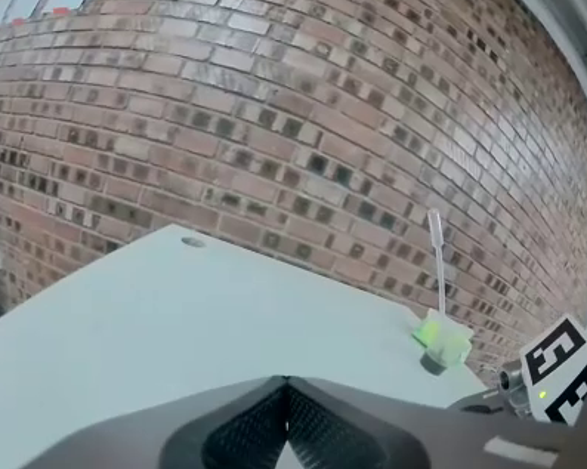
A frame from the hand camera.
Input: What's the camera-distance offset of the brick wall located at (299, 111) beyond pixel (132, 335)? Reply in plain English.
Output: Looks like 37.5 cm.
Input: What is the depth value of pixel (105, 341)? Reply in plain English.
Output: 15.7 cm, roughly.
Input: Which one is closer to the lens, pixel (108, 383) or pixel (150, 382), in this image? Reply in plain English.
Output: The nearer one is pixel (108, 383).
